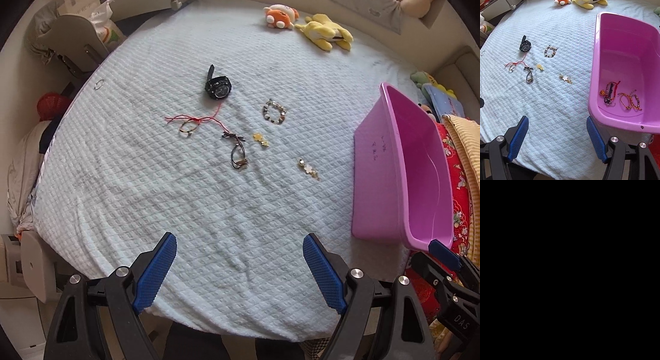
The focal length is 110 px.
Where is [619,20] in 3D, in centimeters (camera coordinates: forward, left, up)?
(28.1, -18.2, 24.5)

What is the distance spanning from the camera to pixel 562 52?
1.508 ft

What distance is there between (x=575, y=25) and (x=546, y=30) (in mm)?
171

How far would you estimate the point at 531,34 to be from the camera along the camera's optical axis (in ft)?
1.79

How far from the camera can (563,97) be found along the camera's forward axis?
0.38m

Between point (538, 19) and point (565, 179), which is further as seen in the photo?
point (538, 19)

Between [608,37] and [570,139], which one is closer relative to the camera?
[570,139]

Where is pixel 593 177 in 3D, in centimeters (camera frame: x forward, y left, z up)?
(26.3, -9.6, -30.2)

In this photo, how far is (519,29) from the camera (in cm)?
60.3

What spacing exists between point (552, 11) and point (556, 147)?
85.2cm

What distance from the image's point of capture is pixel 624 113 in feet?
1.10

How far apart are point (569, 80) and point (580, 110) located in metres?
0.12

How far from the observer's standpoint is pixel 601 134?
86 mm

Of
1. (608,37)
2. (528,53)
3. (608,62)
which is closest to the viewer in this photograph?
(608,37)

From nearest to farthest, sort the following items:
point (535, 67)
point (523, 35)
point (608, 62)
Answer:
point (608, 62) → point (535, 67) → point (523, 35)

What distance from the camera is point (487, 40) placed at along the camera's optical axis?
658 millimetres

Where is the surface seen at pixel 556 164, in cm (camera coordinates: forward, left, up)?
(29.8, 4.0, -26.2)

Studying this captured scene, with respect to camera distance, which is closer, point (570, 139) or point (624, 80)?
point (570, 139)

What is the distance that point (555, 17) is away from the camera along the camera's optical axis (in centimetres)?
57.6

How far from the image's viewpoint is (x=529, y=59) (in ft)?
1.57

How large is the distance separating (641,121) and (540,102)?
15.59 inches

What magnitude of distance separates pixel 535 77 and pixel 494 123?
11.84 inches

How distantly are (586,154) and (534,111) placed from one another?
24.6cm
